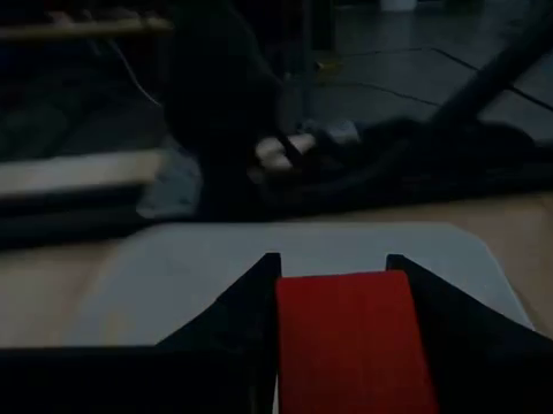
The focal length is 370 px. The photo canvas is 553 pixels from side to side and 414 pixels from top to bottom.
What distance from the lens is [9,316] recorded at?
0.292 m

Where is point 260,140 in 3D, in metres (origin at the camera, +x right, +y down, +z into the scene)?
(-0.014, -0.061, 0.348)

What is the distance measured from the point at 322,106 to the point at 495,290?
277.9cm

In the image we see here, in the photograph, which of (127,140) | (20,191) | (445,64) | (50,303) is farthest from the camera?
(445,64)

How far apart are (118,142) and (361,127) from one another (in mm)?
2408

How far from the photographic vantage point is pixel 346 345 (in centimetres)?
7.1

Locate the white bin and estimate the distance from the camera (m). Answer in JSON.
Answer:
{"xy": [174, 286], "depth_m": 0.218}

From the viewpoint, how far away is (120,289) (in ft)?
0.655

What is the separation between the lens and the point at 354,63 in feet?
11.950

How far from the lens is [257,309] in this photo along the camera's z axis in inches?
2.82

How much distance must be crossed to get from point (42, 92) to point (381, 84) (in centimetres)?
277.7

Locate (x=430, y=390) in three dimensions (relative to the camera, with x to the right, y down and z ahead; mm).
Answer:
(29, 34, 67)

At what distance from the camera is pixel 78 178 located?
445mm

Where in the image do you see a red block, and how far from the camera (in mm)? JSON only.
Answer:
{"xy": [354, 338], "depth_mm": 71}

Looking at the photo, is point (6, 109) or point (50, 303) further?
point (6, 109)

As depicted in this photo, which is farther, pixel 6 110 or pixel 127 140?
pixel 6 110

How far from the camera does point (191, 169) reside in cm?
40.3

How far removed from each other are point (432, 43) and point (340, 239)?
4279mm

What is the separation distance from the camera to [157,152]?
50.2 cm
